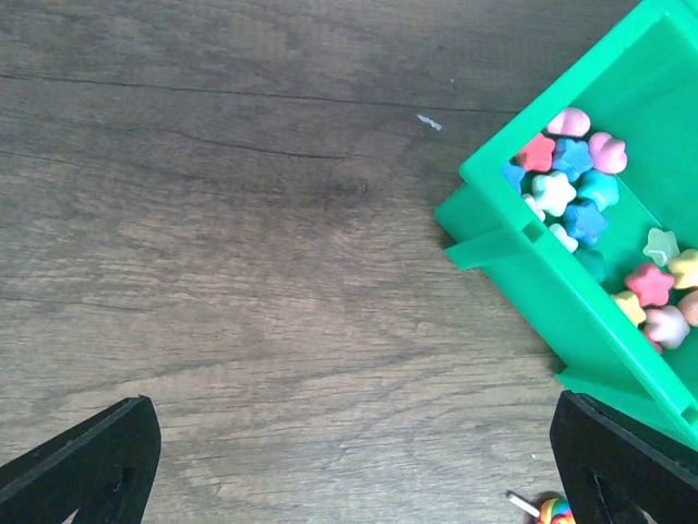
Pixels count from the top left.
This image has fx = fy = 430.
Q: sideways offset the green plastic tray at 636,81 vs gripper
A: 13.4 cm right.
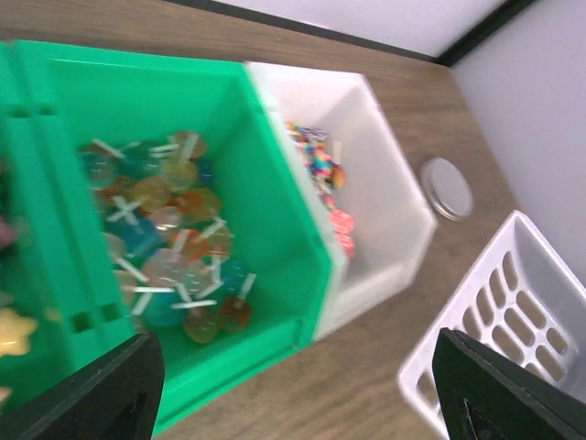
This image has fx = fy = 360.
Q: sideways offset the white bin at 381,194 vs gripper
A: 6.9 cm right.
